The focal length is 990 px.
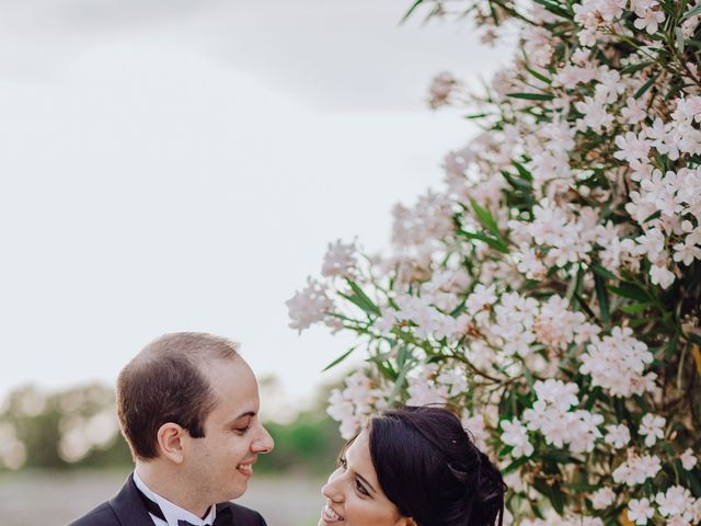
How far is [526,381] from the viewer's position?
3.05m

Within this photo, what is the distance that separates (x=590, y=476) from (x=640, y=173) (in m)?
1.09

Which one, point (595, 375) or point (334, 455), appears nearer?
point (595, 375)

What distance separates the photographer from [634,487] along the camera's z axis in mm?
2955

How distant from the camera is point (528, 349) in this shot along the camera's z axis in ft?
9.29

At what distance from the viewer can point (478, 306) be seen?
2.86 m

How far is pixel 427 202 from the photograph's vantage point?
3381 millimetres

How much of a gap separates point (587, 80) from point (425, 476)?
1.21 meters

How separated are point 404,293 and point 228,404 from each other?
106 cm

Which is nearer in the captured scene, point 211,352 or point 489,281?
point 211,352

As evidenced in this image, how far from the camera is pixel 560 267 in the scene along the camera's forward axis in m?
2.87

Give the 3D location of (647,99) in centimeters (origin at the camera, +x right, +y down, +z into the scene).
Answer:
(84, -46, 282)

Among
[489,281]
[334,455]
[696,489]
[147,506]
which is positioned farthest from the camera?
[334,455]

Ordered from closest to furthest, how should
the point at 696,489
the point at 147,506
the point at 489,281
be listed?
the point at 147,506 < the point at 696,489 < the point at 489,281

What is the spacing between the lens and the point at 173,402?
2322mm

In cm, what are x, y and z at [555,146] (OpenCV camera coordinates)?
(58, -33, 283)

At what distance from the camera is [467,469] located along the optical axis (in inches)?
99.0

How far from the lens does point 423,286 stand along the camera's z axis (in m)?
3.11

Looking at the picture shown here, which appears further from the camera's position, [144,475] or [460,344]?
[460,344]

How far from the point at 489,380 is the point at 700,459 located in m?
0.67

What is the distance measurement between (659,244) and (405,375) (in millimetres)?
849

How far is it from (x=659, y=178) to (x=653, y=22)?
40 centimetres

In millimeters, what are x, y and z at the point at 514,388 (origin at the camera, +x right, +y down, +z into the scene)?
(494, 378, 2998)
